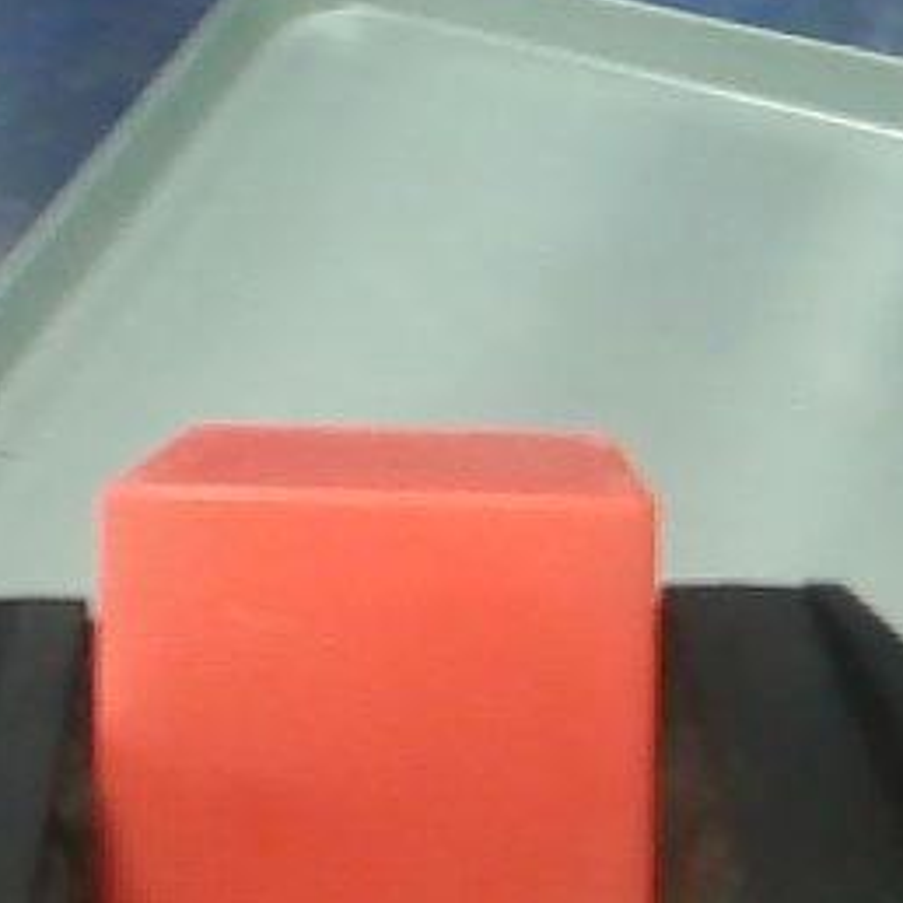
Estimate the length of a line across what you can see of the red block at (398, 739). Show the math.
Real span ~ 3.3 cm
Edge pixels: (94, 734), (654, 744)
Span in pixels = sqrt((654 - 94)**2 + (744 - 734)**2) = 560 px
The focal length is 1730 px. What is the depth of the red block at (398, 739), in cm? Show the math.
Distance from the camera = focal length * real span / span in pixels = 1730 * 3.3 / 560 = 10.2 cm
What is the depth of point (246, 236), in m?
0.43
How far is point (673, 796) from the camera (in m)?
0.10
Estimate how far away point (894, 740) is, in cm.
9.1
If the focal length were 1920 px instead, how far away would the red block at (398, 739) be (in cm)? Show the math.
Distance from the camera = focal length * real span / span in pixels = 1920 * 3.3 / 560 = 11.3 cm
